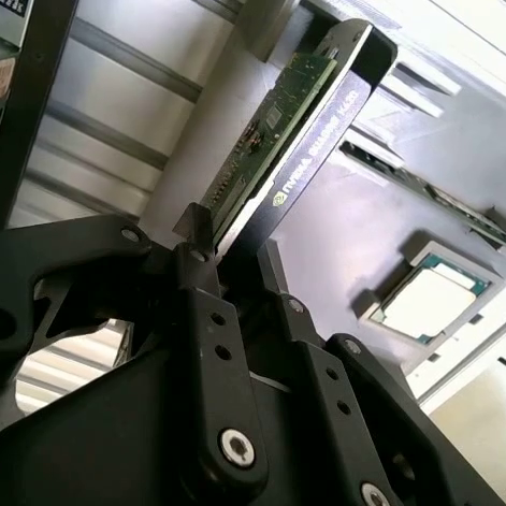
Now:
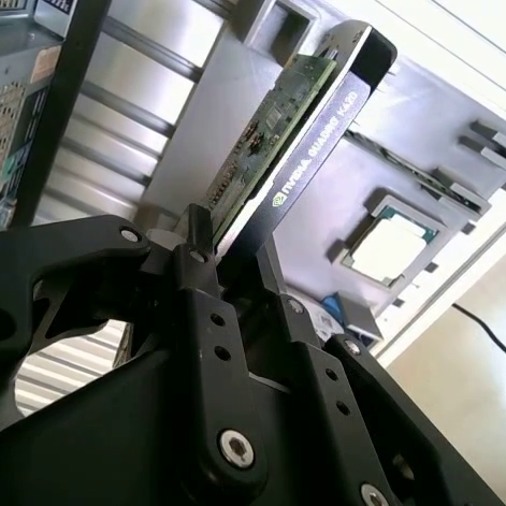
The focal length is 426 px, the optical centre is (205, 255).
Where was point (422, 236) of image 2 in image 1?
[471, 289]
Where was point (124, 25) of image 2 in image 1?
[101, 31]
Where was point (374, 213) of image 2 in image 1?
[413, 262]
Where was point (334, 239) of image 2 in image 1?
[361, 288]
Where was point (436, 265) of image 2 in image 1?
[482, 316]
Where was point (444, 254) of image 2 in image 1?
[493, 304]
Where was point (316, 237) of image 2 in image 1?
[339, 287]
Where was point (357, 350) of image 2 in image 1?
on the gripper
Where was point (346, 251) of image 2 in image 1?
[376, 306]
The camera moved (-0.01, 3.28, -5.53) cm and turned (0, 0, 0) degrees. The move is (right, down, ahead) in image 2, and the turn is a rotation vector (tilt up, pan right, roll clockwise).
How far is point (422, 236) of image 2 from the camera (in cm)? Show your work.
Same point in image 1: (471, 289)
Lens distortion: small
Corrected for the turn = (471, 289) rotated by (0, 0, 0) degrees = (471, 289)
Disparity in y = 289 - 236 = 53 px
Pixels from centre = 289 - 255 = 34 px
Depth = (focal length · move down - pixels from centre · move ahead) / disparity = (426 · 3.28 - 34 · (-5.53)) / 53 = (1397.28 - (-188.02)) / 53 = 1585.3 / 53 = 29.9 cm
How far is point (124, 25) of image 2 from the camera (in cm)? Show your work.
Same point in image 1: (101, 31)
Lens distortion: small
Corrected for the turn = (101, 31) rotated by (0, 0, 0) degrees = (101, 31)
Disparity in x = 101 - 124 = -23 px
Pixels from centre = 101 - 205 = -104 px
Depth = (focal length · move right - pixels from centre · move ahead) / disparity = (426 · (-0.01) - (-104) · (-5.53)) / (-23) = (-4.26 - 575.12) / (-23) = -579.38 / (-23) = 25.2 cm
